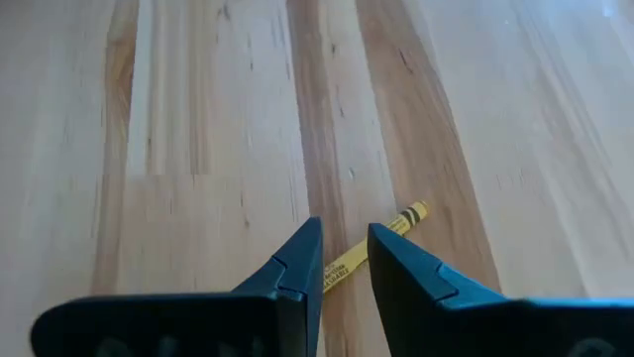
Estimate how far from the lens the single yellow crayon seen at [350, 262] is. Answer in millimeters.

149

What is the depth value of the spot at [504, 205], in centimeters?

17.0

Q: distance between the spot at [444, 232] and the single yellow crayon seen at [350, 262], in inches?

2.0

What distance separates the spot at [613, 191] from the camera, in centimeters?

17.9

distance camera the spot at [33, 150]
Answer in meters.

0.156

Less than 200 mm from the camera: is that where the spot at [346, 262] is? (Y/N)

Y

